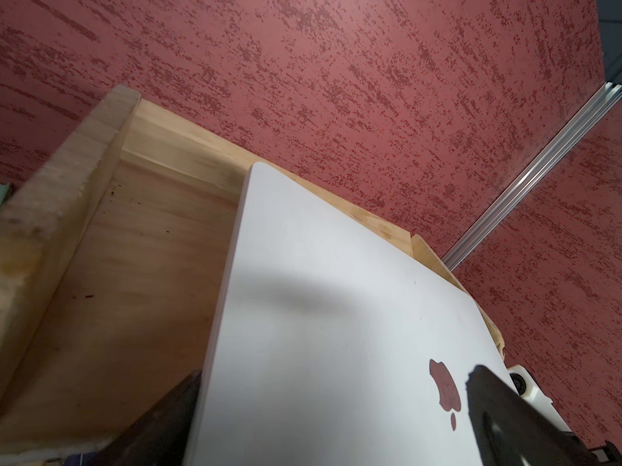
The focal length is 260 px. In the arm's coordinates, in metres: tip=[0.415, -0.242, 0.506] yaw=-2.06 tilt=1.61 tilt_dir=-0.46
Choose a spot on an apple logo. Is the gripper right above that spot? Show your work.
Apple logo: at (449, 402)
Where the gripper would land: (317, 402)
Offset right in the image: about 0.100 m
Offset up in the image: about 0.044 m
Image right, in the arm's axes = (cos(yaw), sin(yaw)) = (cos(-2.06), sin(-2.06)) = (-0.470, -0.883)
Image up, in the arm's axes = (-sin(yaw), cos(yaw)) = (0.883, -0.470)
Move = offset right * image right + offset up * image up = 0.100 * (-0.470, -0.883) + 0.044 * (0.883, -0.470) = (-0.008, -0.109) m
Target = tip + move = (0.415, -0.242) + (-0.008, -0.109) = (0.407, -0.351) m
Distance to move = sqrt((-0.008)^2 + (-0.109)^2) = 0.109 m
Lined up (within 0.02 m)? 0.109 >= 0.02, so no
